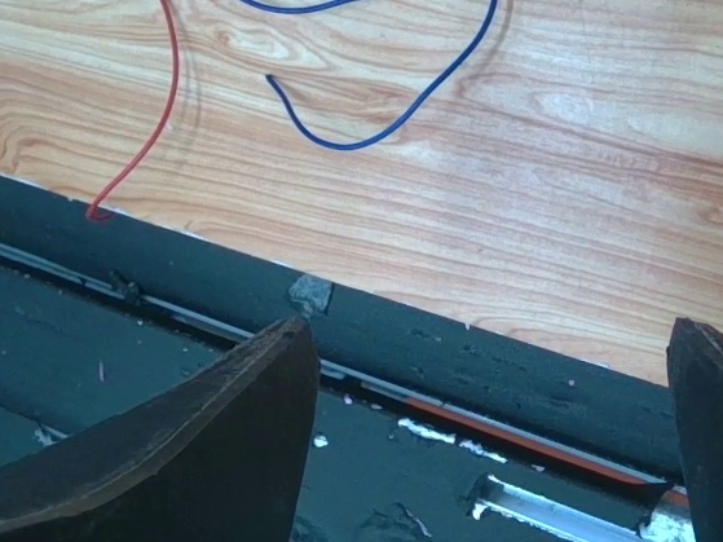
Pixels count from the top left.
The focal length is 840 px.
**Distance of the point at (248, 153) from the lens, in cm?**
30.2 cm

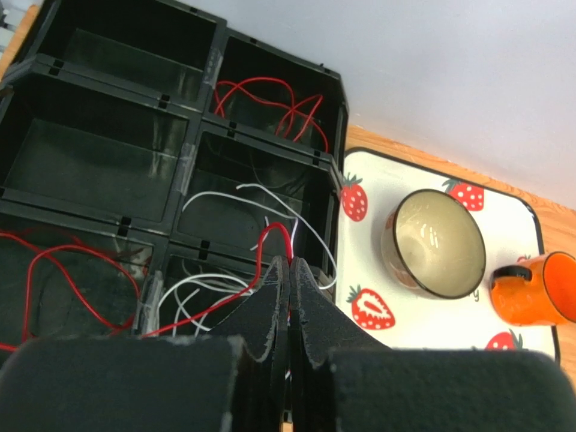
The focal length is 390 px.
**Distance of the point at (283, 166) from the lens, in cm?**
40.1 cm

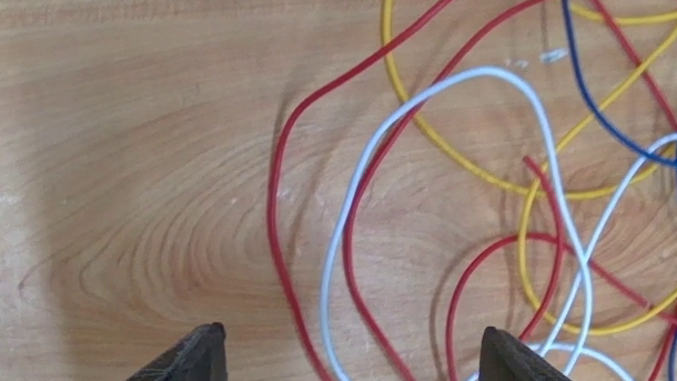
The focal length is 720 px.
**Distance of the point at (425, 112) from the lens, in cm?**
20.3 cm

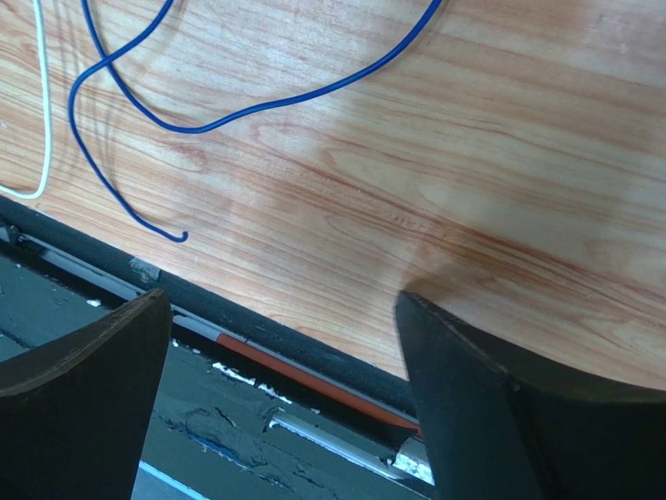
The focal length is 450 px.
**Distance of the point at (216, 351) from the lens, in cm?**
20.7 cm

